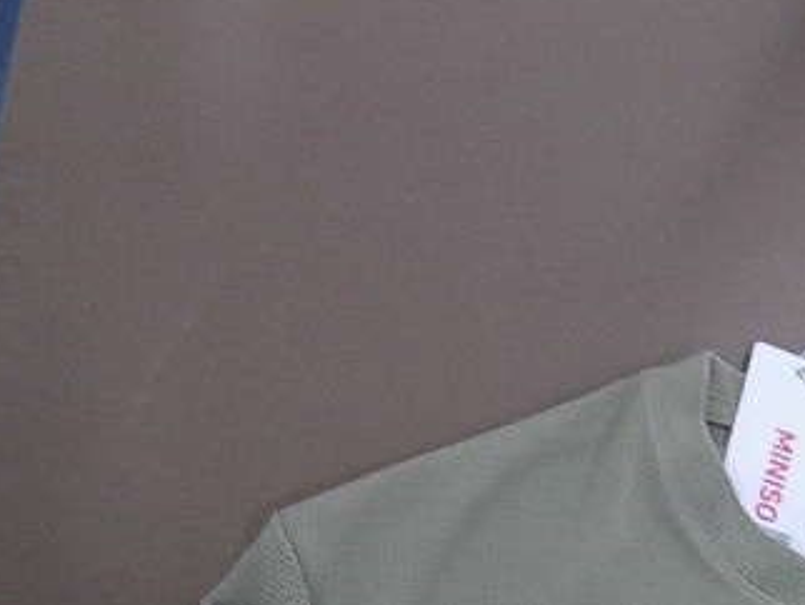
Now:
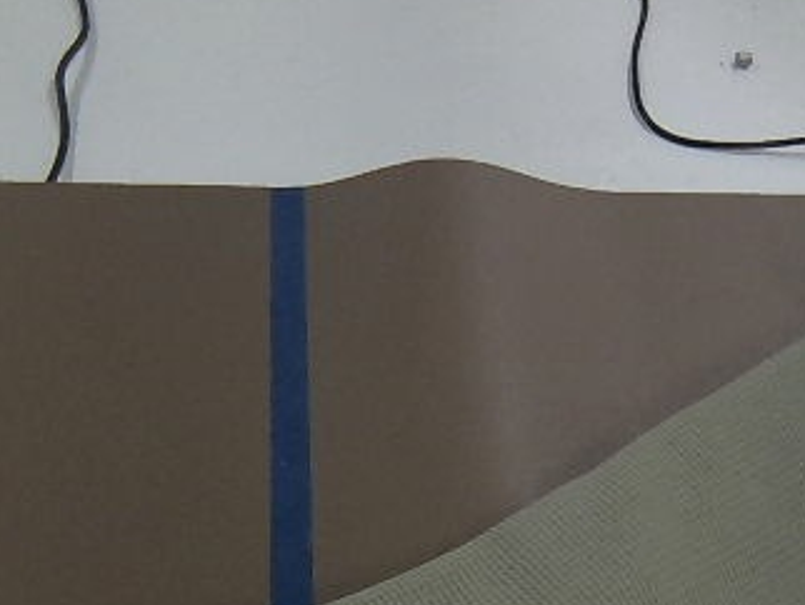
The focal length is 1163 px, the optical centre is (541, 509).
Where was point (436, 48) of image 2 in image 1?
out of view
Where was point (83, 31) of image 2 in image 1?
out of view
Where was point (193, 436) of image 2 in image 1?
out of view
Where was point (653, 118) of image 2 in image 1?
out of view
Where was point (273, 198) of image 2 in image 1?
out of view
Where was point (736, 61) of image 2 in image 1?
out of view
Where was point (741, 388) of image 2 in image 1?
out of view
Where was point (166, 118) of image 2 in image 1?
out of view
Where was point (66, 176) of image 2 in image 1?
out of view
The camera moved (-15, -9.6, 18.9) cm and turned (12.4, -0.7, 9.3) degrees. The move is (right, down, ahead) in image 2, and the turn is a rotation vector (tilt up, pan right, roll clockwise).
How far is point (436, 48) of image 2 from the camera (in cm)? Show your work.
In image 1: out of view, so can't triangulate
Depth ≈ 57.3 cm
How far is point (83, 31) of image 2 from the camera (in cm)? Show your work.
In image 1: out of view, so can't triangulate
Depth ≈ 54.5 cm
